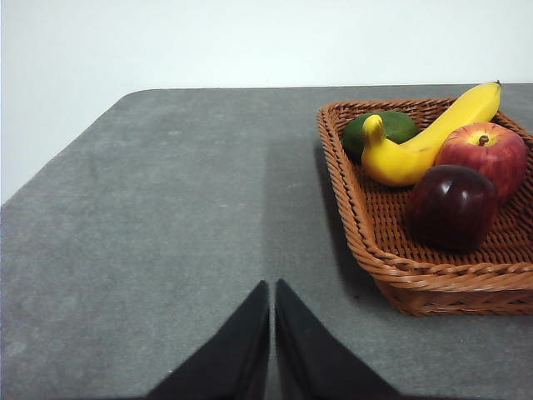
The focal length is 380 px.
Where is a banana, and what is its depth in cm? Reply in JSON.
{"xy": [396, 166], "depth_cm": 33.7}
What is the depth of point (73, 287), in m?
0.287
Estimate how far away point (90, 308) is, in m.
0.270
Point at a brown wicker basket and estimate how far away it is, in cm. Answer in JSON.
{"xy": [425, 281], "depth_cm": 20.7}
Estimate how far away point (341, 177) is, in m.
0.296
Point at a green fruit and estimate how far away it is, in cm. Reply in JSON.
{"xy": [400, 128], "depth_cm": 39.5}
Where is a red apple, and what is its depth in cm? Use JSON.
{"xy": [452, 204], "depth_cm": 26.5}
